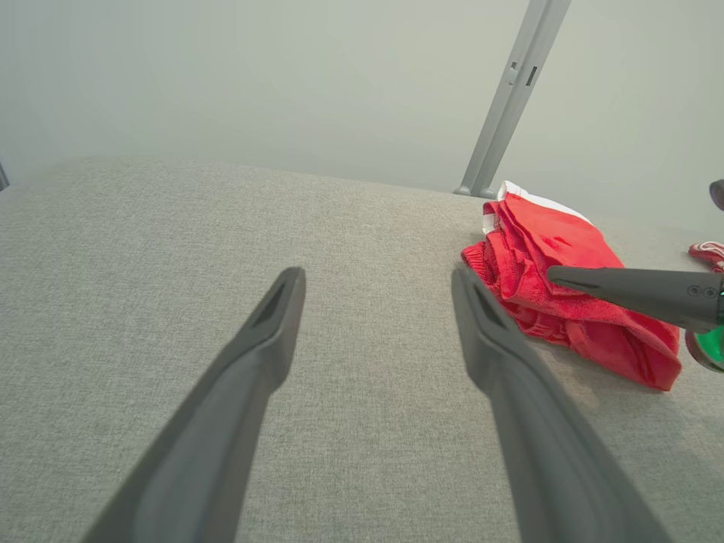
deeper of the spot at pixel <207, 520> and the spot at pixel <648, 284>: the spot at pixel <648, 284>
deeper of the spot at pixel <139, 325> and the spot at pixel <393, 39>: the spot at pixel <393, 39>
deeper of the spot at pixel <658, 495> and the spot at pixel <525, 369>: the spot at pixel <658, 495>
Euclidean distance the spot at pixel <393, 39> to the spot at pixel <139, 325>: 61 cm
